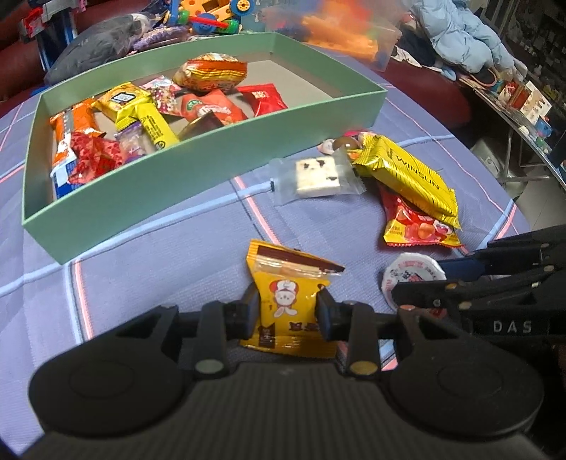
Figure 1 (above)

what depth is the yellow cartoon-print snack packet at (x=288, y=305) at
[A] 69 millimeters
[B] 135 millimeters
B

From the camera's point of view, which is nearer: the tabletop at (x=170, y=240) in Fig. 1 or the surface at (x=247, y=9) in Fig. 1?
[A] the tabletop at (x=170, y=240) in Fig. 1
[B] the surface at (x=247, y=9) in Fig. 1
A

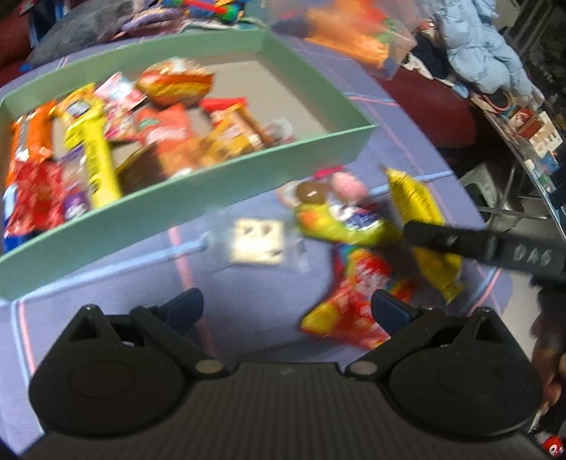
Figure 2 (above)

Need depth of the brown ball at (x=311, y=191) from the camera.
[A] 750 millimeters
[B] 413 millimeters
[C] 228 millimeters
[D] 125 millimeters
C

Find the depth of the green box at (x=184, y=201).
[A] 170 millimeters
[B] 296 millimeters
A

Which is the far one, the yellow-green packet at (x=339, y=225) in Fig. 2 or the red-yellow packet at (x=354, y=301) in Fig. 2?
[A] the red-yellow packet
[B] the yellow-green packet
B

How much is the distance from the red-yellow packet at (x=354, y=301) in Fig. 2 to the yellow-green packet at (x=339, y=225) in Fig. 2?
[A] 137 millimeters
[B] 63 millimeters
B

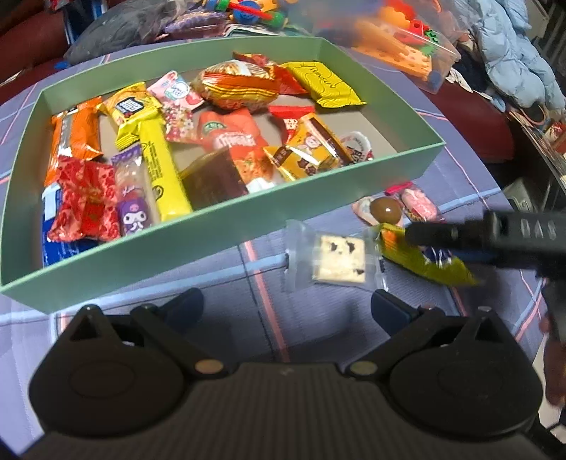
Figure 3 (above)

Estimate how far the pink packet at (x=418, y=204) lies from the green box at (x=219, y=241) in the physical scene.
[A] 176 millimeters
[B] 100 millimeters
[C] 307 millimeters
A

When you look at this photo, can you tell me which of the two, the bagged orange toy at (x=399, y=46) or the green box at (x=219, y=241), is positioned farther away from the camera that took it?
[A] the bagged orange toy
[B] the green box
A

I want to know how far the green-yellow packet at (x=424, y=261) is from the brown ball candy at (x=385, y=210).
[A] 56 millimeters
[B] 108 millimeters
A

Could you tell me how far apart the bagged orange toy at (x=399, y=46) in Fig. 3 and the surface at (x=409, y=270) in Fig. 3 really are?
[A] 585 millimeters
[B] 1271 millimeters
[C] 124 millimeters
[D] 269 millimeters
A

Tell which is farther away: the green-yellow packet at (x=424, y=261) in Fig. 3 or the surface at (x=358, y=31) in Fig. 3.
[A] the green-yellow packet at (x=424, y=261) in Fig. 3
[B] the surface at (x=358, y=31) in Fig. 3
B

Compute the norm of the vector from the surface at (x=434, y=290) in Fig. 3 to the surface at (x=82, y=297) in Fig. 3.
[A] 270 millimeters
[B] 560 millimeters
A

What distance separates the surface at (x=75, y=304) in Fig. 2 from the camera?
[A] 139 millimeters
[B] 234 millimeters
A

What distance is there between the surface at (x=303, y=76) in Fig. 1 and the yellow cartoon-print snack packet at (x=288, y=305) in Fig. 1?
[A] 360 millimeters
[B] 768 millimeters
A

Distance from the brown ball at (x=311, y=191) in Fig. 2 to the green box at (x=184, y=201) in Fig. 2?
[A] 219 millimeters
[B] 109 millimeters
B

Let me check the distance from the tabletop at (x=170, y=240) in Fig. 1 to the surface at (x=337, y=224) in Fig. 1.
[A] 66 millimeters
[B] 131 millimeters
B

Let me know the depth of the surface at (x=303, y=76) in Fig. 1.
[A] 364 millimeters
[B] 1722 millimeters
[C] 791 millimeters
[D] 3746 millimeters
A

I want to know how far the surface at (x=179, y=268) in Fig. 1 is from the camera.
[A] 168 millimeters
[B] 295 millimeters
A

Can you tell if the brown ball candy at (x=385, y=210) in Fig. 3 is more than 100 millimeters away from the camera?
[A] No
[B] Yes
B

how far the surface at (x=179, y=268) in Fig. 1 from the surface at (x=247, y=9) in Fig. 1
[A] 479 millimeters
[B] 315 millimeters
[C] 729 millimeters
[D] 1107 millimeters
C

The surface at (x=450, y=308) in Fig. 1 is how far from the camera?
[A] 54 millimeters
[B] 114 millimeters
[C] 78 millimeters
B

